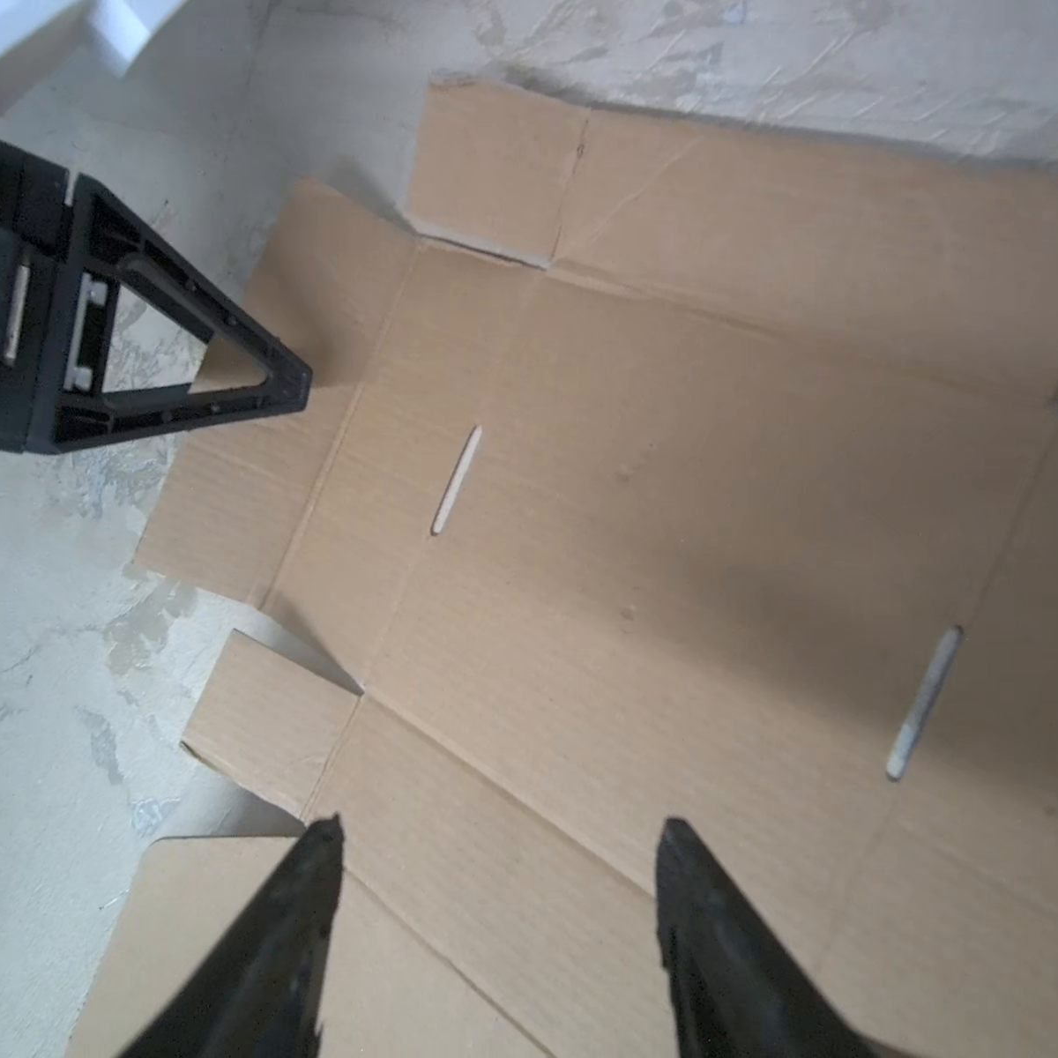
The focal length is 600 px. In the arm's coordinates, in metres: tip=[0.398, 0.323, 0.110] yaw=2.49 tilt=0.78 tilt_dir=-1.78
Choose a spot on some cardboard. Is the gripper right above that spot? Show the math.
Cardboard: at (779, 475)
Spot straight below the gripper: (609, 770)
Error right in the image ≈ 0.054 m
Error up in the image ≈ 0.078 m
Image right, in the arm's axes = (cos(yaw), sin(yaw)) = (cos(2.49), sin(2.49)) = (-0.795, 0.606)
Image up, in the arm's axes = (-sin(yaw), cos(yaw)) = (-0.606, -0.795)
Move = error right · image right + error up · image up = 0.054 · (-0.795, 0.606) + 0.078 · (-0.606, -0.795) = (-0.090, -0.029) m
Target = tip + move = (0.398, 0.323) + (-0.090, -0.029) = (0.308, 0.294) m
Length of the move = √((-0.090)² + (-0.029)²) = 0.095 m
Lined up (within 0.02 m)? 0.095 ≥ 0.02, so no
